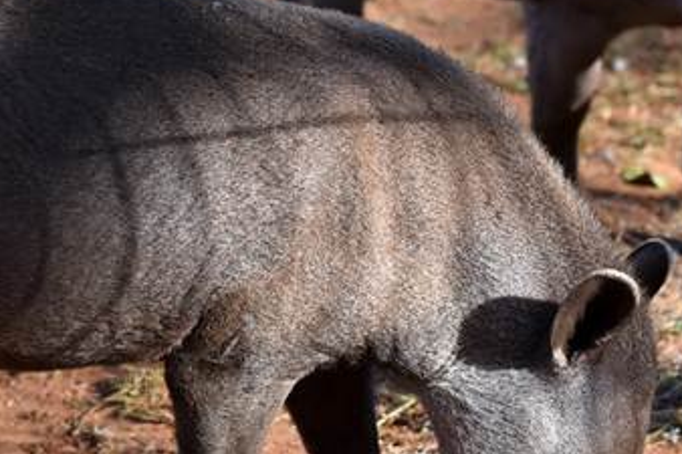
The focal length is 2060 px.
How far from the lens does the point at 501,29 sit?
955 cm

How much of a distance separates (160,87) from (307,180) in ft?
1.19

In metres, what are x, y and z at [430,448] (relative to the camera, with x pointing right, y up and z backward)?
(0.24, -0.60, -5.63)

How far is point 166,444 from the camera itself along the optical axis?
18.5 ft

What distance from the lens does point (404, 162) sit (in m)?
4.36

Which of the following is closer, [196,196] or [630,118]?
[196,196]

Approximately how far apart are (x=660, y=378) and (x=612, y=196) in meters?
1.63

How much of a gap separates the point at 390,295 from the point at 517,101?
4.27 m

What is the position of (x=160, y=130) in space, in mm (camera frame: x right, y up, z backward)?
(-374, 201, -4262)

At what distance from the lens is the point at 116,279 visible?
4235 millimetres

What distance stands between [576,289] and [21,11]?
1.29 metres

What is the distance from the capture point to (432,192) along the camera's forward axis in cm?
435

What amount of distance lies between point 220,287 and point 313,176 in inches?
11.8

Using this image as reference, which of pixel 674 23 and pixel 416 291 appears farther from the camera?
pixel 674 23

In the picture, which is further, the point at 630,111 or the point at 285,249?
the point at 630,111

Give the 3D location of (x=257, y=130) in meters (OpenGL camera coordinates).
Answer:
(-0.17, 0.20, -4.30)

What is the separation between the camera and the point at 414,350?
14.3 feet

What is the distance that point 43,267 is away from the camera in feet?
13.7

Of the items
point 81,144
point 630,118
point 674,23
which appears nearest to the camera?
point 81,144

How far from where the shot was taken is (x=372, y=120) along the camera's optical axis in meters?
4.38

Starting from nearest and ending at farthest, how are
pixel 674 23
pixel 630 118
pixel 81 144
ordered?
pixel 81 144
pixel 674 23
pixel 630 118

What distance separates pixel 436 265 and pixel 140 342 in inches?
25.2

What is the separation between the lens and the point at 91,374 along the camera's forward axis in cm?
614
